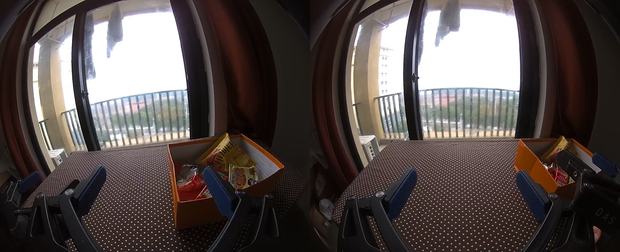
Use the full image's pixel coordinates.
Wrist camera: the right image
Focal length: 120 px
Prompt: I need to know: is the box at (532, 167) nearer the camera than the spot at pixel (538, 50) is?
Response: yes

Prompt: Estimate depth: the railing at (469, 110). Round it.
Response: 0.77 meters

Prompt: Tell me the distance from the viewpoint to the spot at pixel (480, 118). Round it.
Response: 0.80 meters

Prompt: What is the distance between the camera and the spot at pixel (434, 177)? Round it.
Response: 0.37 meters

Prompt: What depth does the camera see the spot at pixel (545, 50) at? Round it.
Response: 0.49 meters

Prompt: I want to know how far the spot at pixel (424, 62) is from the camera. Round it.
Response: 0.61 meters

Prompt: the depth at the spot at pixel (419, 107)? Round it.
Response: 0.71 meters

